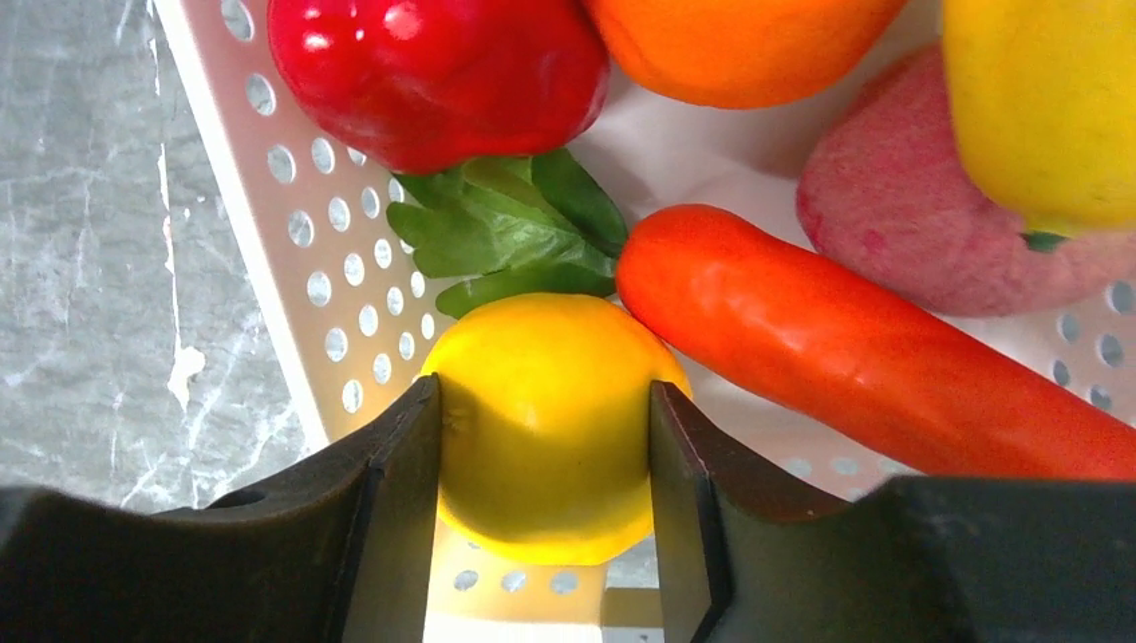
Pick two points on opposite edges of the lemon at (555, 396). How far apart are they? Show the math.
Actual size ~ 6.6 cm
Endpoints: (555, 294), (555, 564)
Size in the image = 564 - 294 = 270 px
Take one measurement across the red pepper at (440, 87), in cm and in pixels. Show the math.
Actual size ~ 7.3 cm
Endpoints: (288, 87), (606, 87)
Size in the image = 606 - 288 = 318 px
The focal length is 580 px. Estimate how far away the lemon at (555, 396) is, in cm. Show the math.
Distance from the camera = focal length * actual size / size in the image = 580 * 6.6 / 270 = 14.2 cm
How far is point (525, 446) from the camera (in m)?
0.130
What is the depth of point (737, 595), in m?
0.065
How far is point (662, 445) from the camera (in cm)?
11.1
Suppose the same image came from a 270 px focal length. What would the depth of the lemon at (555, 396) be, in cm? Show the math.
Distance from the camera = focal length * actual size / size in the image = 270 * 6.6 / 270 = 6.6 cm
